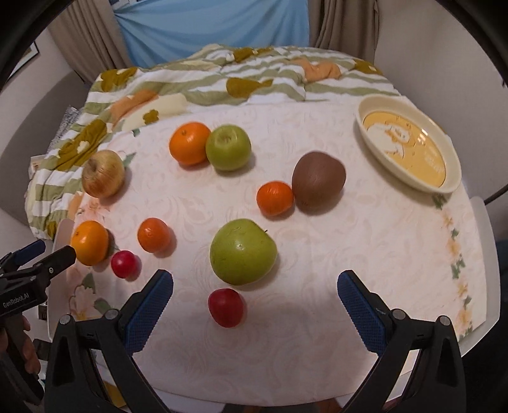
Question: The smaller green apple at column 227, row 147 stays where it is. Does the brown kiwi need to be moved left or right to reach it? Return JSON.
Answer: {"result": "left"}

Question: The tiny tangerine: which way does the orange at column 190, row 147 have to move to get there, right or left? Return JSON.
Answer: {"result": "right"}

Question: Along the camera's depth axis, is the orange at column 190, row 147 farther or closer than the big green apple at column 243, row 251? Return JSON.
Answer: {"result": "farther"}

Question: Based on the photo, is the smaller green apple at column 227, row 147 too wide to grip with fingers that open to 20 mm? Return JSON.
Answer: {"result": true}

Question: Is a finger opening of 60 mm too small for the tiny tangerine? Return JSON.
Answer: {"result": false}

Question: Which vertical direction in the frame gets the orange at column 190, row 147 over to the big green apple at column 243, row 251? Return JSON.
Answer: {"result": "down"}

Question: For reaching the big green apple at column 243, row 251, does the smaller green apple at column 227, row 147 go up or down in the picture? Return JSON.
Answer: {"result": "down"}

